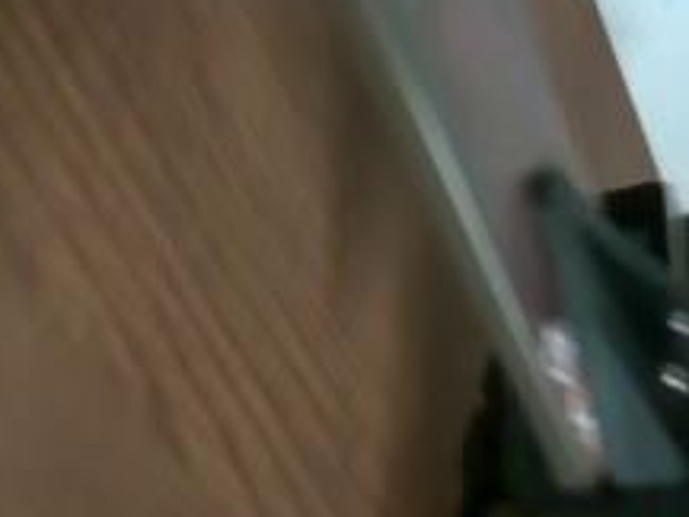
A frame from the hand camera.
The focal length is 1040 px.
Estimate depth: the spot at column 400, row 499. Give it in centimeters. 51.1 centimeters
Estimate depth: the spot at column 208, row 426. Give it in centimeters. 41.6 centimeters
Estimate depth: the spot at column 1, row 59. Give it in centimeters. 33.5 centimeters
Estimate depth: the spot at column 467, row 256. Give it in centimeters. 22.7 centimeters
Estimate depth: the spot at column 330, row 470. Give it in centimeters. 47.1 centimeters
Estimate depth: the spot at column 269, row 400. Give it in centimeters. 43.8 centimeters
